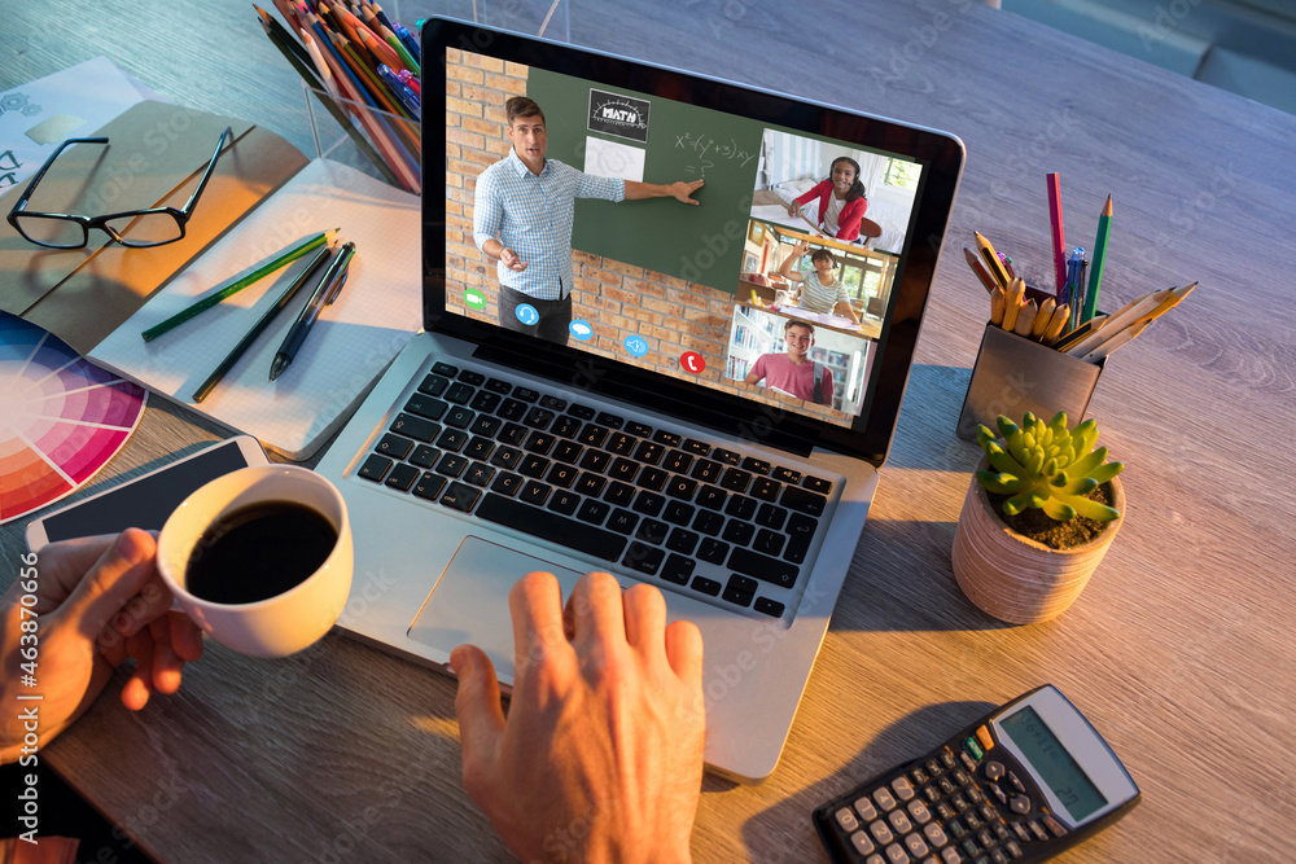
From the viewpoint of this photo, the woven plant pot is 63.0 cm away.
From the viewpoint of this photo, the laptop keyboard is 69.4 cm away.
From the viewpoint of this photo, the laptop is 72.4 cm away.
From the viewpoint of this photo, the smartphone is 69.0 cm away.
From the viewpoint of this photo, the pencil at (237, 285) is 80.6 cm away.
